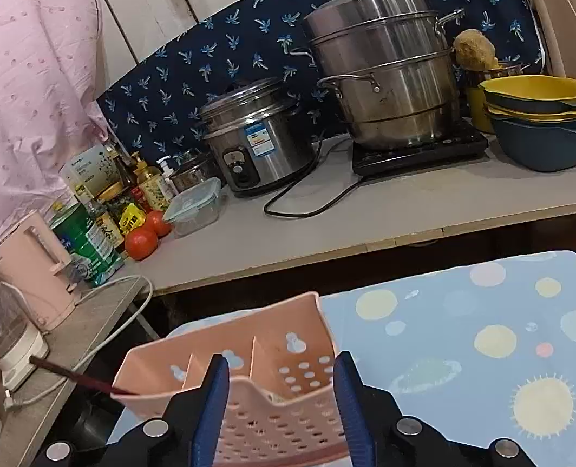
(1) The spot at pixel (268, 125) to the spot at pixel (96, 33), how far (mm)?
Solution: Around 903 millimeters, point to point.
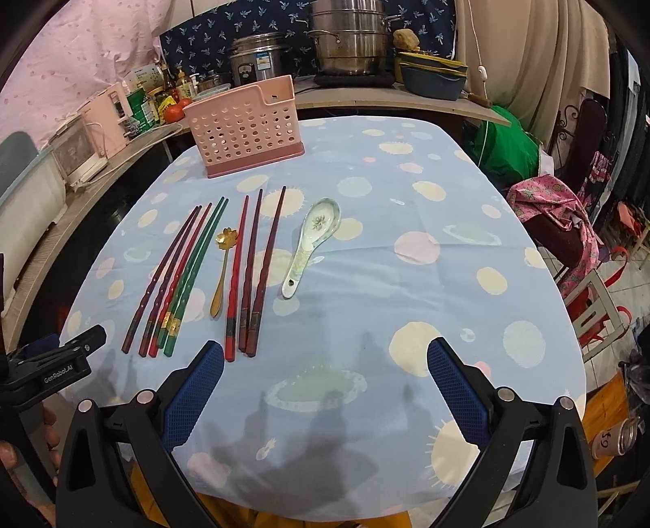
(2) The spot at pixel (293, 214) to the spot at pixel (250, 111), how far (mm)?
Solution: Around 205 millimeters, point to point.
